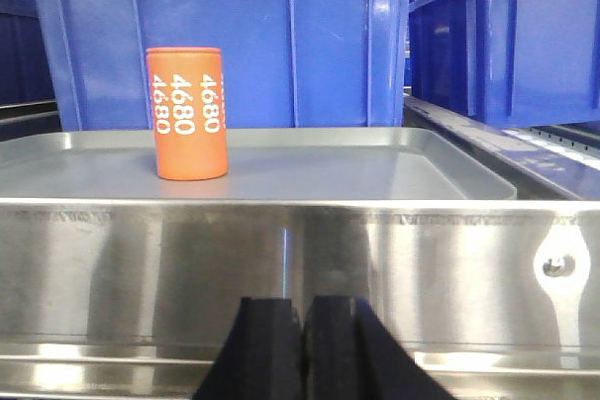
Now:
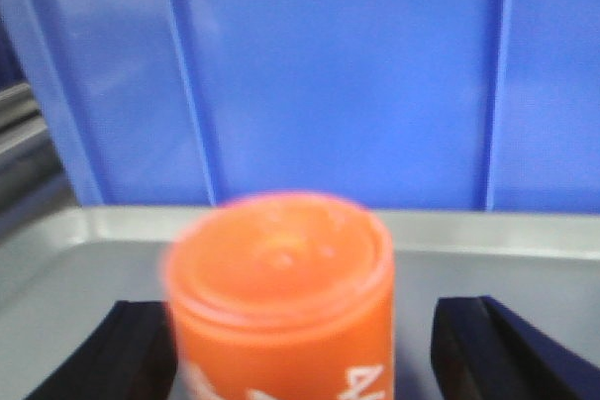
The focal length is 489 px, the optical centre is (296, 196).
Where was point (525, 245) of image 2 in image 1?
[312, 141]
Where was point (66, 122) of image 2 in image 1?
[68, 80]
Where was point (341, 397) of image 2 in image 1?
[201, 84]
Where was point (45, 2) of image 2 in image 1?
[68, 12]
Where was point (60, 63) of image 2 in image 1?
[71, 46]
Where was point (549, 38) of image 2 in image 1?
[316, 42]
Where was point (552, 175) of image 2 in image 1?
[327, 112]
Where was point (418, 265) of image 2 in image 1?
[258, 146]
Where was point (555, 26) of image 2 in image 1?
[318, 36]
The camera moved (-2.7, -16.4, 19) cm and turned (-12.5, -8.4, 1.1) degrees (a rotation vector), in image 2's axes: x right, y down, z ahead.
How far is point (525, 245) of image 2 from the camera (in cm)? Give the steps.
Match in image 1: (312, 141)
Lens distortion: small
Corrected for the turn = (312, 141) rotated by (12.5, 8.4, -1.1) degrees = (385, 25)
Shift in y = 25 - 245 = -220 px
Pixels from centre = 25 - 196 = -171 px
Depth = (focal length * move down - pixels from centre * move ahead) / shift = (489 * (-16.4) - (-171) * 19) / (-220) = (-8019.6 - (-3249)) / (-220) = -4770.6 / (-220) = 21.7 cm
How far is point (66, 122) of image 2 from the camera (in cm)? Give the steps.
Match in image 1: (68, 80)
Lens distortion: small
Corrected for the turn = (68, 80) rotated by (12.5, 8.4, -1.1) degrees = (134, -26)
Shift in y = -26 - 122 = -148 px
Pixels from centre = -26 - 196 = -222 px
Depth = (focal length * move down - pixels from centre * move ahead) / shift = (489 * (-16.4) - (-222) * 19) / (-148) = (-8019.6 - (-4218)) / (-148) = -3801.6 / (-148) = 25.7 cm
